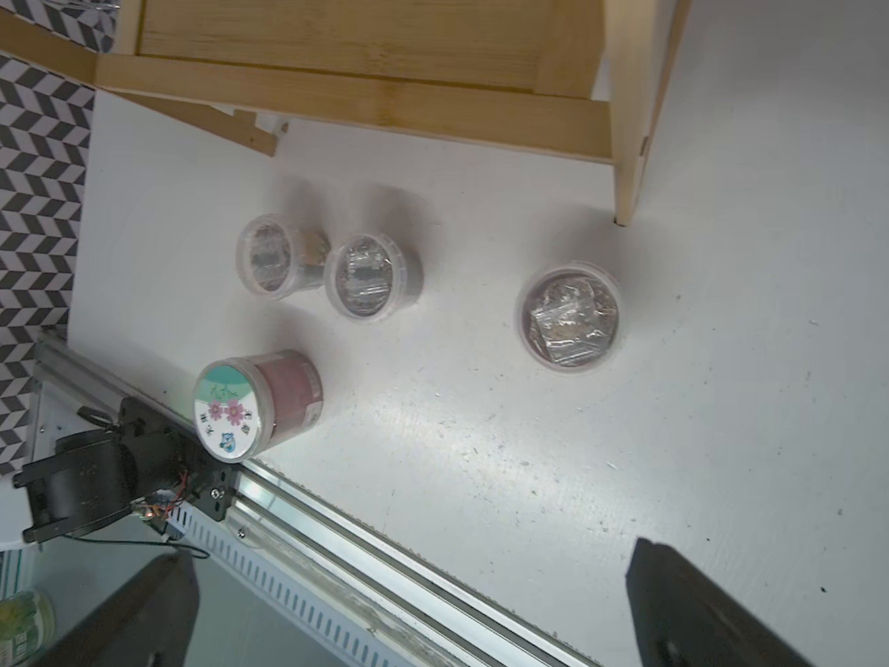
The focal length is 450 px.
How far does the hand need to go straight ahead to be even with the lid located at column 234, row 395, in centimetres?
24.1 cm
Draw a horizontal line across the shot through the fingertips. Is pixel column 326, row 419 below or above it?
above
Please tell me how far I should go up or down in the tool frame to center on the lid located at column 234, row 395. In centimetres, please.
down by 13.9 cm
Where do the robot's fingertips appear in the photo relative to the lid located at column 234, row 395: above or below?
below
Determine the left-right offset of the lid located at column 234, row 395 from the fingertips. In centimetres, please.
left by 12.7 cm
